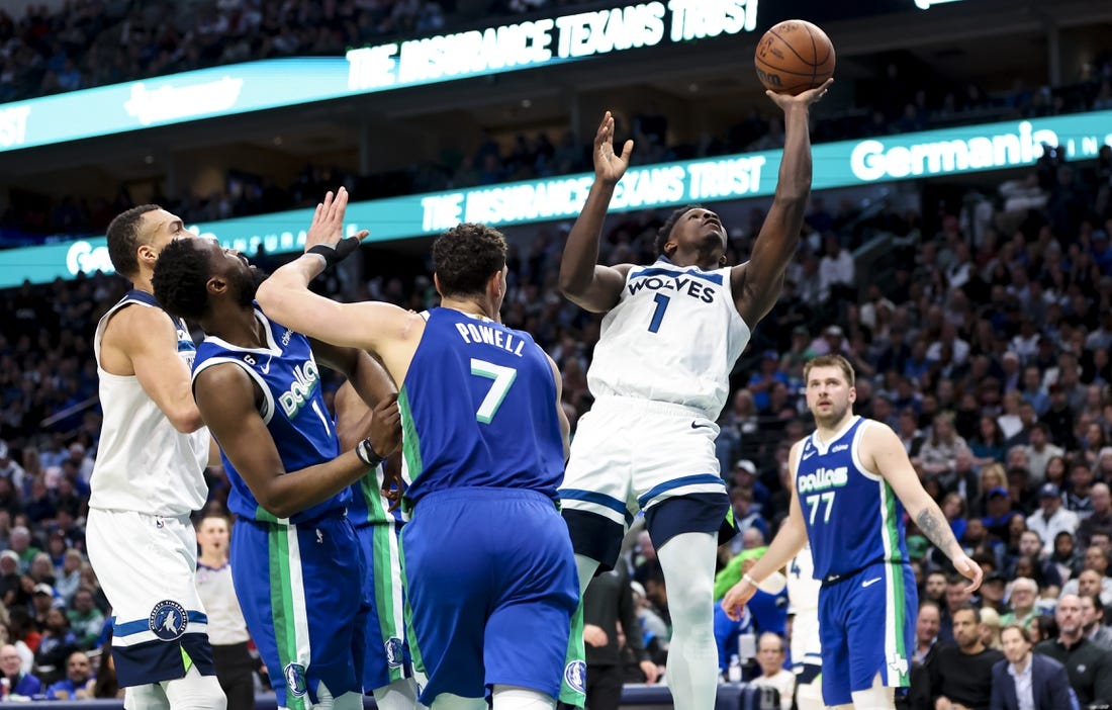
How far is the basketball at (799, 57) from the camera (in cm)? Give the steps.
Edge pixels: (754, 59), (835, 59)
Actual size ≈ 31.5 cm
Apparent size = 835 − 754 = 81 px
Focal length ≈ 1460 px
Distance from the camera = focal length × actual size ÷ apparent size = 1460 × 31.5 ÷ 81 = 567.8 cm
